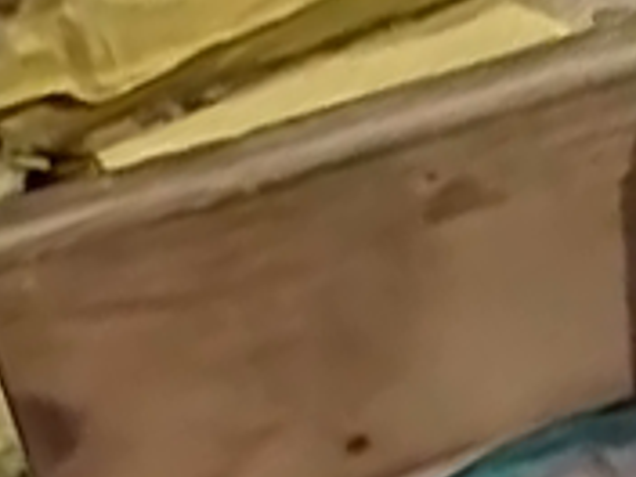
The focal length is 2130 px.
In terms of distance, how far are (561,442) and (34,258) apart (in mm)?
136

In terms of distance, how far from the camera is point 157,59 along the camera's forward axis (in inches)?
58.60

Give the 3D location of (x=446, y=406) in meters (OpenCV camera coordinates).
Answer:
(0.032, 0.043, 0.543)

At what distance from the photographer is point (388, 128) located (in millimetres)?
511

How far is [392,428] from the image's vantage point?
545 mm

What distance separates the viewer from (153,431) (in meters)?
0.53

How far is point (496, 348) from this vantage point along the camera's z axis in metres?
0.54

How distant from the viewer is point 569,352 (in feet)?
1.79

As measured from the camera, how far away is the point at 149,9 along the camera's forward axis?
4.757ft

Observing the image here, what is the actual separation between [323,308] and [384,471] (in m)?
0.05

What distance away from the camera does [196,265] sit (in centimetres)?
51.2

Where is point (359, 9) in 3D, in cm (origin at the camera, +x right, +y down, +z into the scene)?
(2.8, -15.9, 148.4)

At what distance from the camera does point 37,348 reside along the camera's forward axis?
51.0cm

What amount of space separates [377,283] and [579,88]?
2.72 inches

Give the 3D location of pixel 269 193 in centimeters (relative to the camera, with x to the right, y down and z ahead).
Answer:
(-1.1, -1.1, 50.9)
